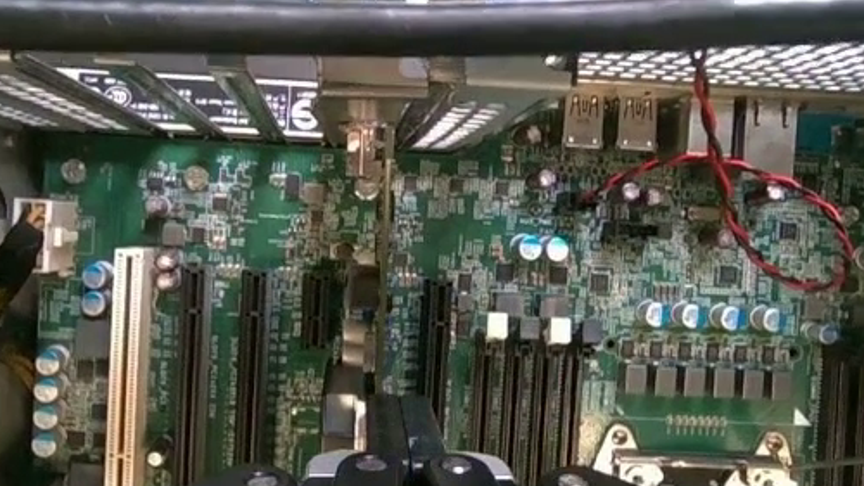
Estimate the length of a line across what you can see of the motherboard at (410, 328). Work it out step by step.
Physical span ≈ 27.4 cm
Endpoints: (41, 321), (841, 338)
Span in pixels = √((841 - 41)² + (338 - 321)²) = 800 px
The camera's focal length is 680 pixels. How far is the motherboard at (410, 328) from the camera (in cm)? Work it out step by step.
Distance = focal length · physical span / span in pixels = 680 · 27.4 / 800 = 23.3 cm
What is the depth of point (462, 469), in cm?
11.6
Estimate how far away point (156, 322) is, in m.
0.230
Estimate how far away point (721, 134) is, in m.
0.207
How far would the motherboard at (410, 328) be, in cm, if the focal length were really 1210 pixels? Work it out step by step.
Distance = focal length · physical span / span in pixels = 1210 · 27.4 / 800 = 41.4 cm
